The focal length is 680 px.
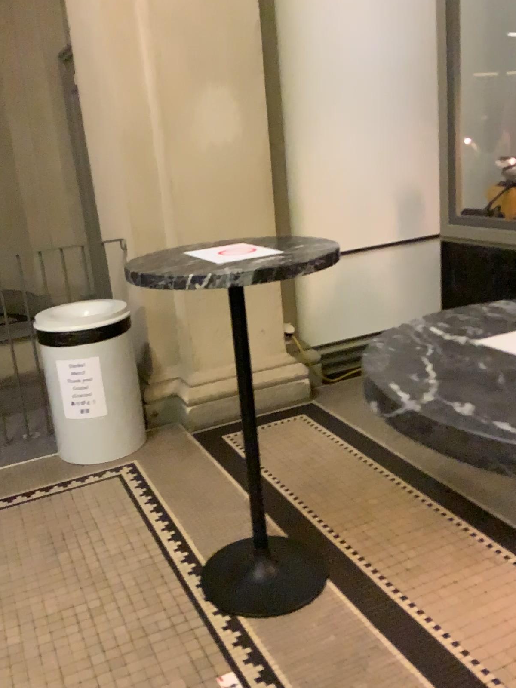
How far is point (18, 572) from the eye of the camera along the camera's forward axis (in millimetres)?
2471

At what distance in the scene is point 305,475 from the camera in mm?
3008

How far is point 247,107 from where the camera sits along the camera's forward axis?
339 cm

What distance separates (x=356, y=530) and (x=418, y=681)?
0.75 metres

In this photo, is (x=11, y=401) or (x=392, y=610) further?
(x=11, y=401)

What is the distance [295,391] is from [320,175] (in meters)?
1.27

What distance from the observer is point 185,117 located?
3.27 metres

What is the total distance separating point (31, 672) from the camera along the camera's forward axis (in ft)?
6.51

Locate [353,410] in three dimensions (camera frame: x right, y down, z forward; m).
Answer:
(0.51, 0.35, 3.62)

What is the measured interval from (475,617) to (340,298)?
94.8 inches

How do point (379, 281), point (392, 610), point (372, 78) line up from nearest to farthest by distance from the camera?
point (392, 610) < point (372, 78) < point (379, 281)

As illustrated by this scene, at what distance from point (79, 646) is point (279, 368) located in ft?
6.68

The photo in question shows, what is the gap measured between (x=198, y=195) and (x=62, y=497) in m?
1.59

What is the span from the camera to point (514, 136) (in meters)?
4.47

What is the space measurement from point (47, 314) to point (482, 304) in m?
2.46

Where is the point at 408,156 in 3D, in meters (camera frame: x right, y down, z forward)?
(0.93, -1.16, 4.18)

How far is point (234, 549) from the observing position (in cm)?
245

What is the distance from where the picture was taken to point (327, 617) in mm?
2111

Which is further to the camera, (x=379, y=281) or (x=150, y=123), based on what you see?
(x=379, y=281)

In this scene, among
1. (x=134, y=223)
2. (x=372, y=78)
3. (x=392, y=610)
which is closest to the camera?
(x=392, y=610)

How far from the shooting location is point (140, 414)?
3.69 metres

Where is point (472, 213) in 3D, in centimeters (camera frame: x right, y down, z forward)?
(96, -58, 303)

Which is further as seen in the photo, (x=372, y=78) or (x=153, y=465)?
(x=372, y=78)
